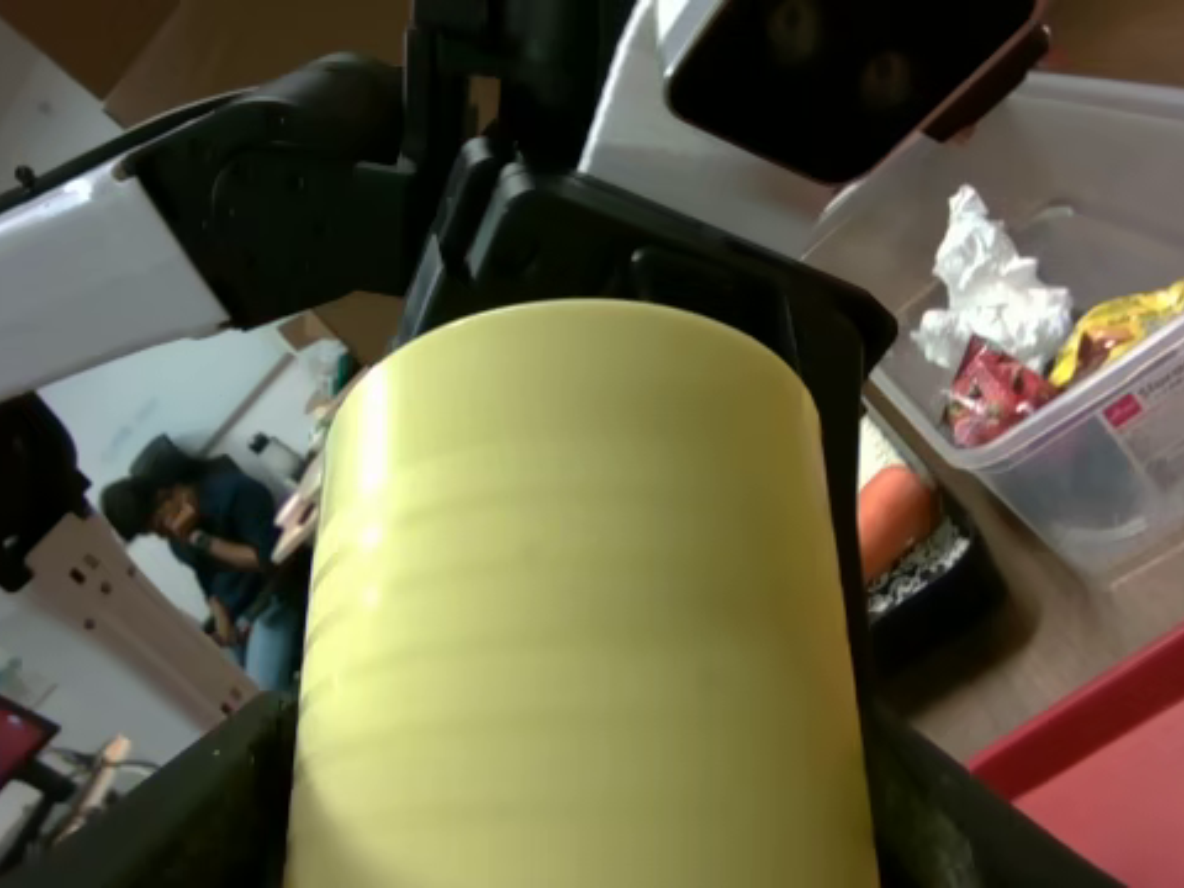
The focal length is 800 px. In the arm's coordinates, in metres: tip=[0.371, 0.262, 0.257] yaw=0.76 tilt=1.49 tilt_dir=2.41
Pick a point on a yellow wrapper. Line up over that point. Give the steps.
Yellow wrapper: at (1126, 319)
Going straight down, the gripper lands at: (565, 736)
Offset right in the picture ≈ 0.149 m
Offset up in the picture ≈ 0.294 m
Picture right, in the arm's axes = (cos(yaw), sin(yaw)) = (cos(0.76), sin(0.76)) = (0.725, 0.689)
Picture up, in the arm's axes = (-sin(yaw), cos(yaw)) = (-0.689, 0.725)
Move = offset right × picture right + offset up × picture up = 0.149 × (0.725, 0.689) + 0.294 × (-0.689, 0.725) = (-0.095, 0.316) m
Goal = tip + move = (0.371, 0.262) + (-0.095, 0.316) = (0.276, 0.578) m
Length of the move = √((-0.095)² + 0.316²) = 0.330 m
Lined up already (within 0.02 m)? 0.330 ≥ 0.02, so no
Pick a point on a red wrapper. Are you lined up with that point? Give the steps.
Red wrapper: at (987, 408)
Going straight down, the gripper lands at: (565, 736)
Offset right in the picture ≈ 0.077 m
Offset up in the picture ≈ 0.309 m
Picture right, in the arm's axes = (cos(yaw), sin(yaw)) = (cos(0.76), sin(0.76)) = (0.725, 0.689)
Picture up, in the arm's axes = (-sin(yaw), cos(yaw)) = (-0.689, 0.725)
Move = offset right × picture right + offset up × picture up = 0.077 × (0.725, 0.689) + 0.309 × (-0.689, 0.725) = (-0.157, 0.277) m
Goal = tip + move = (0.371, 0.262) + (-0.157, 0.277) = (0.214, 0.539) m
Length of the move = √((-0.157)² + 0.277²) = 0.318 m
Lined up (within 0.02 m)? 0.318 ≥ 0.02, so no
